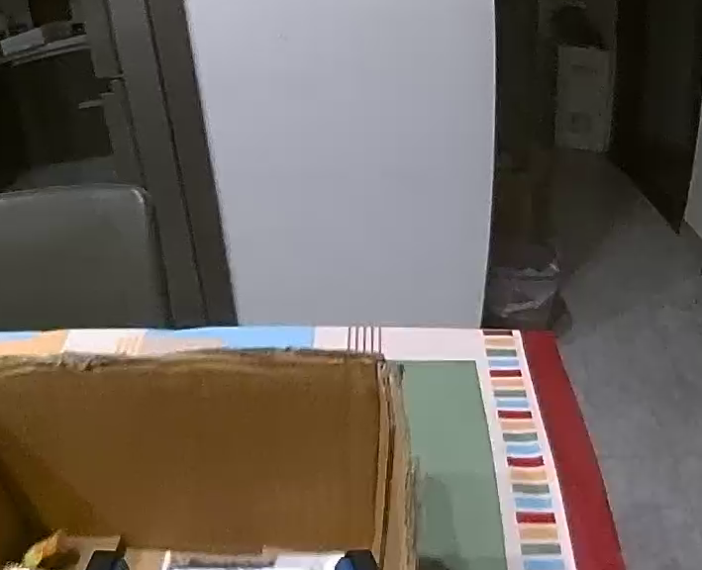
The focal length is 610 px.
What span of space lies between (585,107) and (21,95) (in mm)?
3077

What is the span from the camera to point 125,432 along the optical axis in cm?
28.0

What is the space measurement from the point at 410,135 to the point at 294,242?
356mm

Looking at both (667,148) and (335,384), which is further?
(667,148)

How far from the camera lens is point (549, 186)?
9.050 ft

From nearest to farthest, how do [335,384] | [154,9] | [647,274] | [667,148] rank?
[335,384] → [154,9] → [647,274] → [667,148]

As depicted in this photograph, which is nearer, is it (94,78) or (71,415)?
(71,415)

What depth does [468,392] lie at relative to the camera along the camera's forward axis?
0.46 m

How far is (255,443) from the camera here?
28.2cm

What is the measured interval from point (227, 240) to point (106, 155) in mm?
2206

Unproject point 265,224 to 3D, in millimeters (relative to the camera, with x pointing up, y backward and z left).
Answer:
(135, -1335, 183)

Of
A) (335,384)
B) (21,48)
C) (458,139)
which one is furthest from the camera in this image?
(21,48)

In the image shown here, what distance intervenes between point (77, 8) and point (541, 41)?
2.63 m

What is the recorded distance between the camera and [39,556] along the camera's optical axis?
288mm

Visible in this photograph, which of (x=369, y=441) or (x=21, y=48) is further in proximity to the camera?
(x=21, y=48)

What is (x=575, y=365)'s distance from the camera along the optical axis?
5.370 feet

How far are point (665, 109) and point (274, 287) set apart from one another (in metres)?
2.14

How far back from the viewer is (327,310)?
1451 mm

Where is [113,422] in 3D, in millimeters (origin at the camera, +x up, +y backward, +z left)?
(-66, -276, 115)

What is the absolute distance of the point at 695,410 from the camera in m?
1.47

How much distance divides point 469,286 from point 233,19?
772 mm

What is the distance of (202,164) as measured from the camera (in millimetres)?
1262

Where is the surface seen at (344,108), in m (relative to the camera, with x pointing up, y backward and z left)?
(0.356, -1.195, 0.004)
